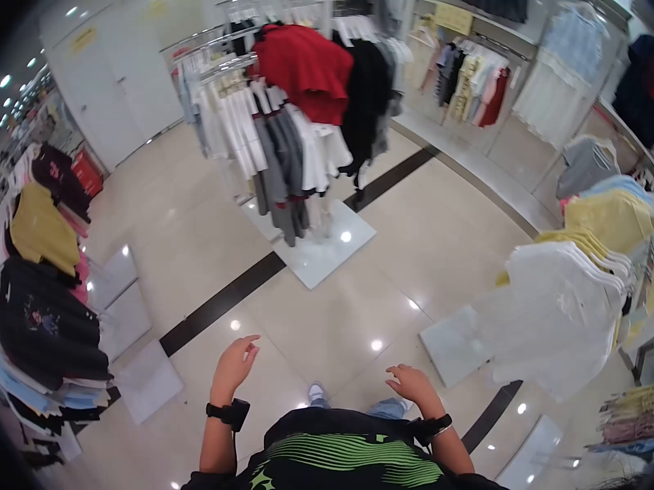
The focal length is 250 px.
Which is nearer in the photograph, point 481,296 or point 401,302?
point 481,296

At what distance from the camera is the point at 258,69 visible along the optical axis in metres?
0.555

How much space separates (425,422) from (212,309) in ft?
4.696

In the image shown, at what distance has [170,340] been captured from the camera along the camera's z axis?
1395 millimetres

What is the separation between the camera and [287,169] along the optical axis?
706mm

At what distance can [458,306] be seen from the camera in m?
1.416

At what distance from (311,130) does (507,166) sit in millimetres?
2103

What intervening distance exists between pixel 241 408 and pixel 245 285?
1240 millimetres

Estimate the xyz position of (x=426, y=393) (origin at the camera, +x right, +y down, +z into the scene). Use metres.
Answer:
(0.195, 0.304, 0.420)

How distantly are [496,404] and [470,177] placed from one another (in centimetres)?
198.3

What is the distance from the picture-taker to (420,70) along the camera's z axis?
64.04 inches

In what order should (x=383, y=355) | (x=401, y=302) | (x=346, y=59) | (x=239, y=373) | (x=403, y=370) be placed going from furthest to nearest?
(x=401, y=302) > (x=383, y=355) > (x=346, y=59) > (x=403, y=370) > (x=239, y=373)

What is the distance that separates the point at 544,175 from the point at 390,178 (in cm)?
141.2

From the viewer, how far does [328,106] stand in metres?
0.628

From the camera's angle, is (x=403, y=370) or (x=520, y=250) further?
(x=520, y=250)

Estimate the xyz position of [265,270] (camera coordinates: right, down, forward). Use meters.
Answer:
(-0.401, 0.168, 1.617)

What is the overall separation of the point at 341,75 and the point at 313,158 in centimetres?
26.4

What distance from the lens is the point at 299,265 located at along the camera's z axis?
5.229 feet

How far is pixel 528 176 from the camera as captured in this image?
5.497ft

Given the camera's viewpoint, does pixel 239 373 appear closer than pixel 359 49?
Yes

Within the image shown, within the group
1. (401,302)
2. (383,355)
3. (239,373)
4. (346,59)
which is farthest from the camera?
(401,302)

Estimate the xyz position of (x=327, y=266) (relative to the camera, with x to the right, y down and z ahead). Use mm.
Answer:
(4, 134, 1579)

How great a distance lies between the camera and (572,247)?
42.5 centimetres
